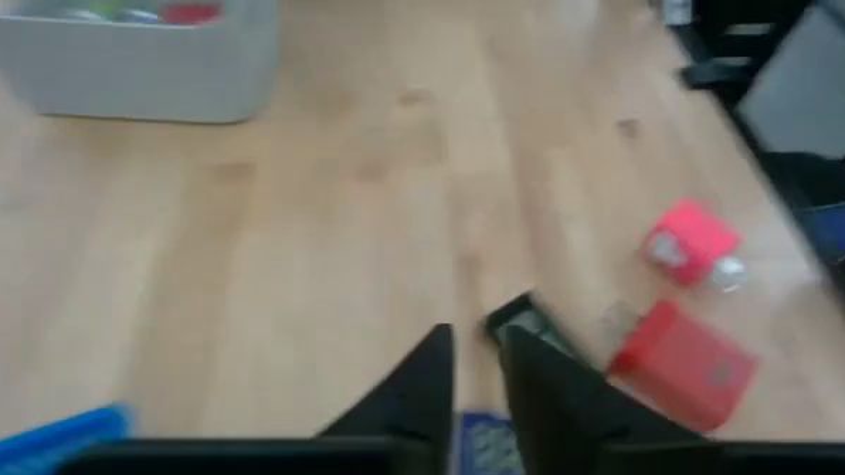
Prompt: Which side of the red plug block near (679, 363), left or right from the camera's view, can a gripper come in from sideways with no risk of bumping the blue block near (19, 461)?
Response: right

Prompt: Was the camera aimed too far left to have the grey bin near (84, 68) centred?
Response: no

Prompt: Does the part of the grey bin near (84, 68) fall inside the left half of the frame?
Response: yes

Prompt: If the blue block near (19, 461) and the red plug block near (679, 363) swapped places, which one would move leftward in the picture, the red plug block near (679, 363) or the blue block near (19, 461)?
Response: the red plug block

